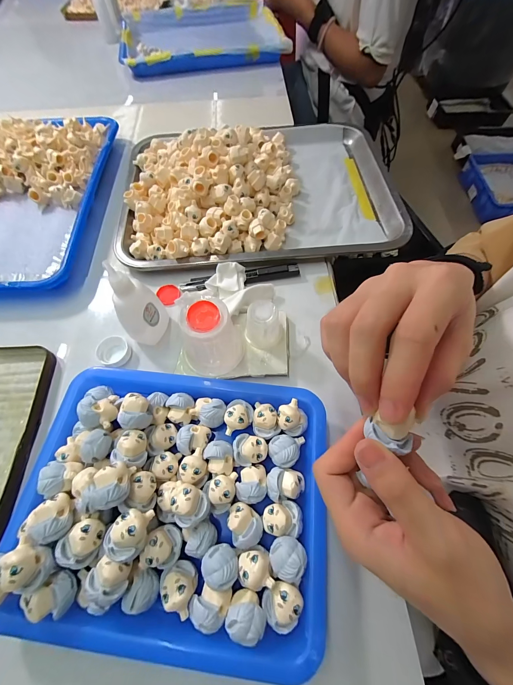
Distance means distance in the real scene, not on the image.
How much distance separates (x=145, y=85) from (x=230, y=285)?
1.829ft

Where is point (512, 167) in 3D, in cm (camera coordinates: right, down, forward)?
(132.8, -90.7, 143.9)

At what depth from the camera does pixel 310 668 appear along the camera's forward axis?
0.160 metres

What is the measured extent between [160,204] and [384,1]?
2.323 feet

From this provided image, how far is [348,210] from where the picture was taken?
0.367 m

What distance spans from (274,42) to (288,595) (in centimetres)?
83.1

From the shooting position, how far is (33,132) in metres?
0.396

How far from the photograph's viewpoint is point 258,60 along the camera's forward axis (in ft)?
1.811

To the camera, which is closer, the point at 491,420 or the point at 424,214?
the point at 491,420

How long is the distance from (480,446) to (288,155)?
41.5cm

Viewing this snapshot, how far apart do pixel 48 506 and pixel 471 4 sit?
2687 mm

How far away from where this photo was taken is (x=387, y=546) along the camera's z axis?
137 mm

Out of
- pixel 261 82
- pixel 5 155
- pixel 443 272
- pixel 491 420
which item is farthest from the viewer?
pixel 261 82

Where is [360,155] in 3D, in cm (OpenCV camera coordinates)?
(15.4, -27.7, 41.1)

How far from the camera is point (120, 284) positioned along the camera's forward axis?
0.732 ft

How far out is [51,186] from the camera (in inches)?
14.20

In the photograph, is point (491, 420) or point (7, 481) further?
point (7, 481)

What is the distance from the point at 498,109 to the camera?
5.660ft

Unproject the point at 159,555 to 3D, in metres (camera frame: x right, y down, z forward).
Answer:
(-0.062, 0.136, 0.178)

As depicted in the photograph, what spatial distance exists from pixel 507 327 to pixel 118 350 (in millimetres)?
330

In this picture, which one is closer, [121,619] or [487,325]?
[121,619]

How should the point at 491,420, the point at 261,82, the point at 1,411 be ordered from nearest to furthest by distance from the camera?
1. the point at 491,420
2. the point at 1,411
3. the point at 261,82

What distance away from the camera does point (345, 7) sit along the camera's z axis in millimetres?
636
